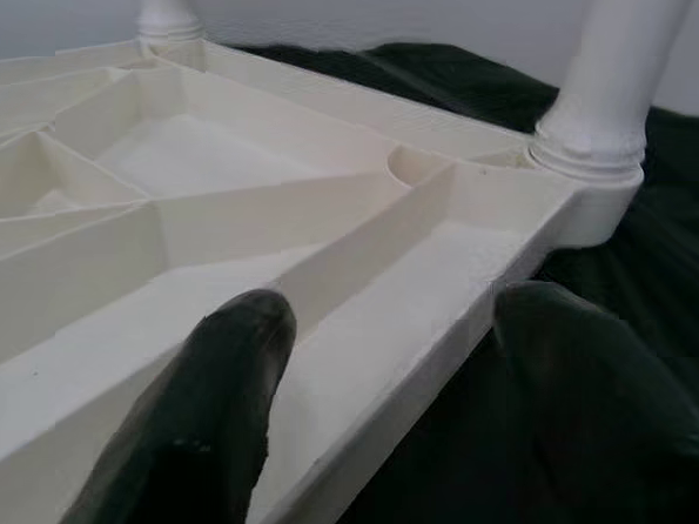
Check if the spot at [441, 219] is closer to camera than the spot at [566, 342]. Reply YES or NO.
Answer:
NO
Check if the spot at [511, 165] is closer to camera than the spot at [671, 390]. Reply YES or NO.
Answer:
NO
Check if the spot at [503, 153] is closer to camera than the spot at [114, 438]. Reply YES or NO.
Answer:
NO
